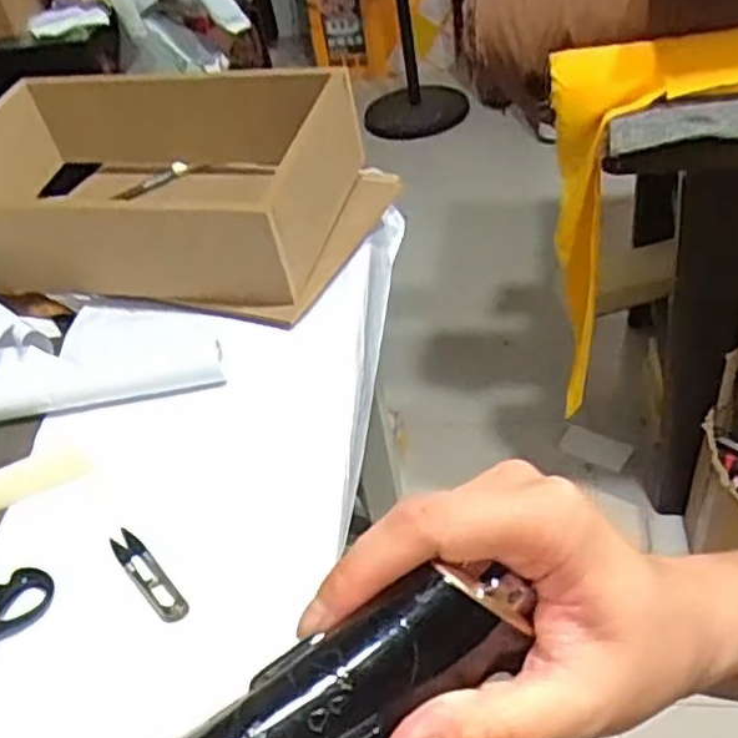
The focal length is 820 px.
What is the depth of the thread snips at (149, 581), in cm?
58.4
